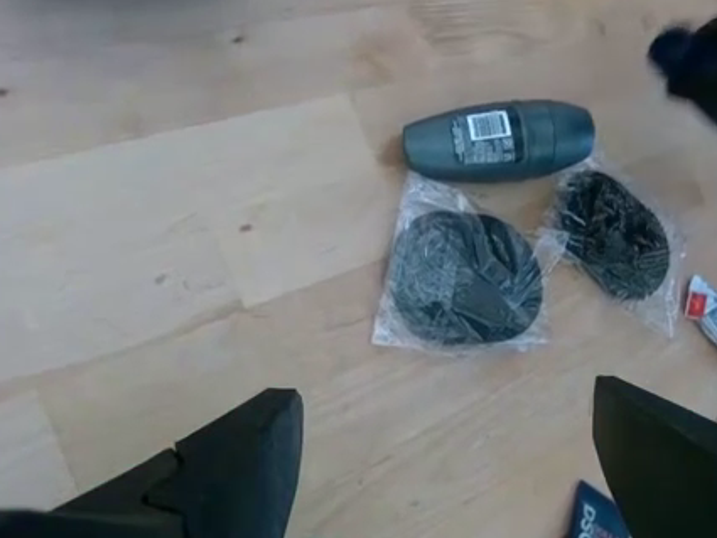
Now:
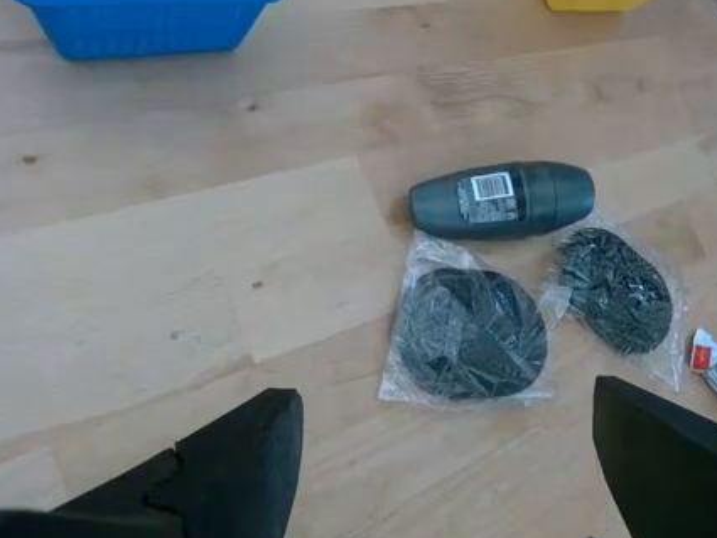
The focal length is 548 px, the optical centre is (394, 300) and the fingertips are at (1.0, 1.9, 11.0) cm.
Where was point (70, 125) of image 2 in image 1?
[41, 57]
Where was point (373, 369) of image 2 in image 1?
[366, 314]
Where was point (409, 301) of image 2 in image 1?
[402, 244]
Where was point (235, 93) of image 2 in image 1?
[219, 24]
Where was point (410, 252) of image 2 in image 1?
[404, 194]
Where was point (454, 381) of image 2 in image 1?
[448, 327]
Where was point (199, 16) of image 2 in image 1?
out of view
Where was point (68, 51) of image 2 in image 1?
out of view
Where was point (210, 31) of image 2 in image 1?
out of view
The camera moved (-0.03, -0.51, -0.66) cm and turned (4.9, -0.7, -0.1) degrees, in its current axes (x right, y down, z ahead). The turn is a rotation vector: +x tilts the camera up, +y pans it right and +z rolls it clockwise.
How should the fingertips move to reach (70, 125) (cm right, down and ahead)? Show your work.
Same point in image 1: (41, 57)
Lens distortion: small, but the point shifts too little to triangulate reliably
Estimated depth ≈ 26.2 cm
Right of the camera ≈ -15.7 cm
Down from the camera ≈ -8.5 cm
From the fingertips = (right, down, depth) - fingertips = (-15.7, -8.5, 26.2) - (1.0, 1.9, 11.0) = (-16.7, -10.4, 15.2) cm
Would closing now pinch that exact spot? no
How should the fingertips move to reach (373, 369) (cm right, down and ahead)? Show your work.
Same point in image 1: (366, 314)
Lens distortion: small
Corrected for the turn = (366, 314) rotated by (-4.9, 0.7, 0.1) degrees = (373, 361)
Disparity in y = 361 - 369 = -8 px, too small to triangulate
Estimated depth ≈ 29.3 cm
Right of the camera = (x - centre x) × depth / focal length = (373 - 394) × 29.3 / 548 = -1.1 cm
Down from the camera = (y - centre y) × depth / focal length = (369 - 300) × 29.3 / 548 = 3.7 cm
From the fingertips = (right, down, depth) - fingertips = (-1.1, 3.7, 29.3) - (1.0, 1.9, 11.0) = (-2.1, 1.8, 18.3) cm
Would closing now pinch that exact spot? no
